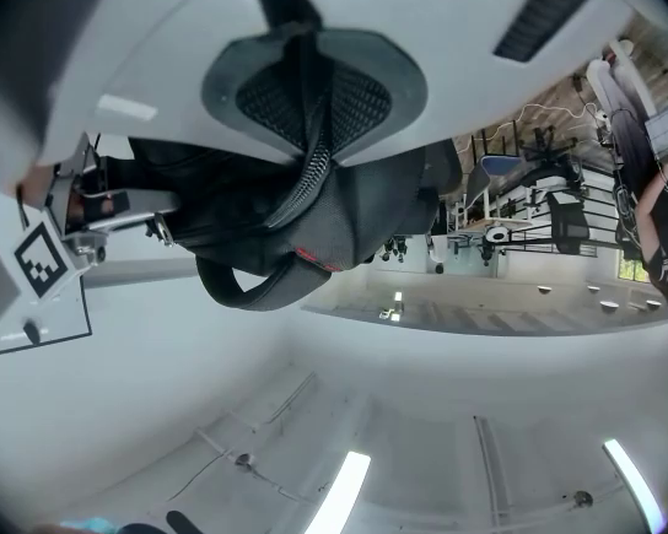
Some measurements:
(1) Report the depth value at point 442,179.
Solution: 0.58 metres
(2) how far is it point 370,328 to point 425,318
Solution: 3.31 metres
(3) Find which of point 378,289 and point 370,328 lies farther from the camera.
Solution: Point 378,289
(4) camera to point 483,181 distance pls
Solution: 1.18 metres
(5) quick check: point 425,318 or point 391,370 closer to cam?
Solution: Point 391,370
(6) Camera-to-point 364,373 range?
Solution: 2.38 metres
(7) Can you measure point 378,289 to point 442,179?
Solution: 5.21 metres
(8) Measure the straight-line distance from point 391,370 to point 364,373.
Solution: 0.38 metres
